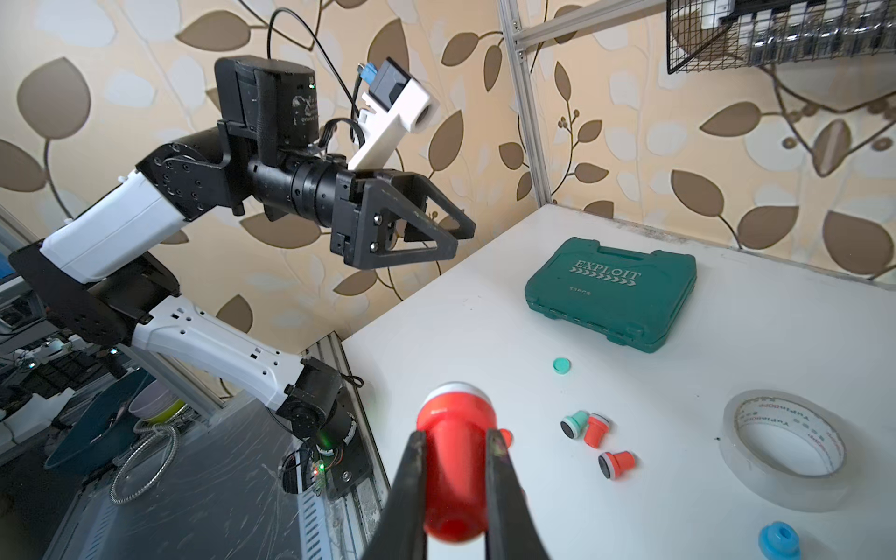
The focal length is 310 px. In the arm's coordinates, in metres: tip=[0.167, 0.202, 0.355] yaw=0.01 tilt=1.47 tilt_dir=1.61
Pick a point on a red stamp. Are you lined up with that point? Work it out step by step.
Red stamp: pixel (454, 426)
Spot straight below the gripper: below the picture
Gap right in the picture ≈ 0.001 m
Gap up in the picture ≈ 0.004 m
Picture right, in the arm's axes = (cos(yaw), sin(yaw)) = (cos(0.01), sin(0.01)) = (1.000, 0.010)
Picture up, in the arm's axes = (-sin(yaw), cos(yaw)) = (-0.010, 1.000)
Move = gap right · picture right + gap up · picture up = 0.001 · (1.000, 0.010) + 0.004 · (-0.010, 1.000) = (0.001, 0.004) m
Goal = tip + move = (0.167, 0.202) + (0.001, 0.004) = (0.168, 0.206) m
Distance to move = √(0.001² + 0.004²) = 0.004 m
Lined up (within 0.02 m)? 0.004 < 0.02, so yes
